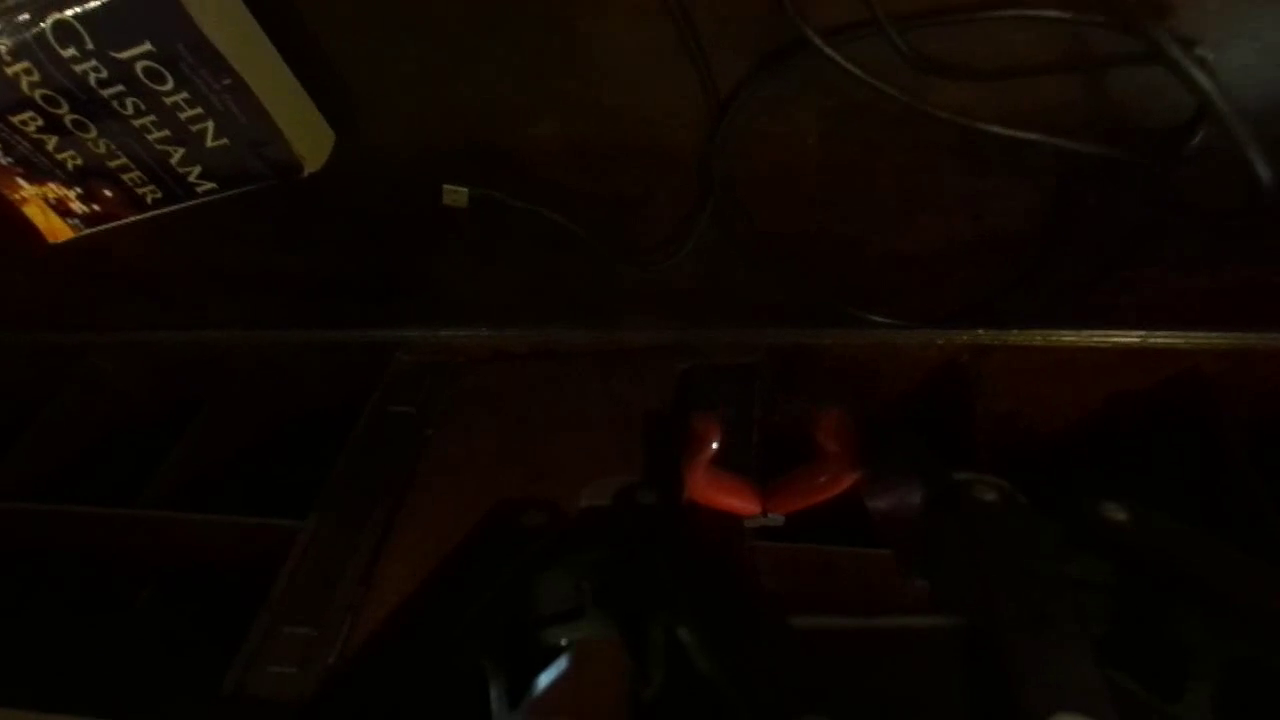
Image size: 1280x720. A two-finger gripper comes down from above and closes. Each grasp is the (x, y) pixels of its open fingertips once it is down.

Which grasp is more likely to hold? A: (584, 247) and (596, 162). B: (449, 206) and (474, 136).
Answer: B

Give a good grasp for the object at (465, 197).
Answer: [[485, 212], [499, 160]]

